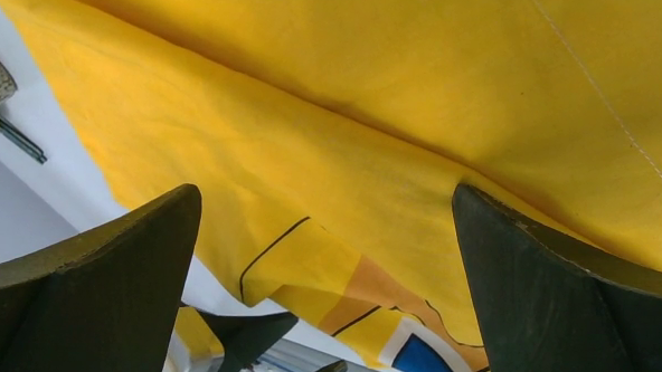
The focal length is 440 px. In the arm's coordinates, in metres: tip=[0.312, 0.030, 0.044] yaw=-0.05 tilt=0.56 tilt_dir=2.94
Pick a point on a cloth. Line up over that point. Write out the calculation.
Cloth: at (332, 44)
Spot straight below the gripper: (357, 151)
Offset right in the image ~ -0.015 m
Offset up in the image ~ 0.037 m
Image right, in the arm's axes = (cos(yaw), sin(yaw)) = (cos(-0.05), sin(-0.05)) = (0.999, -0.050)
Image up, in the arm's axes = (-sin(yaw), cos(yaw)) = (0.050, 0.999)
Move = offset right * image right + offset up * image up = -0.015 * (0.999, -0.050) + 0.037 * (0.050, 0.999) = (-0.013, 0.038) m
New position = tip + move = (0.312, 0.030) + (-0.013, 0.038) = (0.299, 0.068) m
Length of the move = sqrt((-0.013)**2 + 0.038**2) = 0.040 m
Already lined up (within 0.02 m)? 0.040 >= 0.02, so no
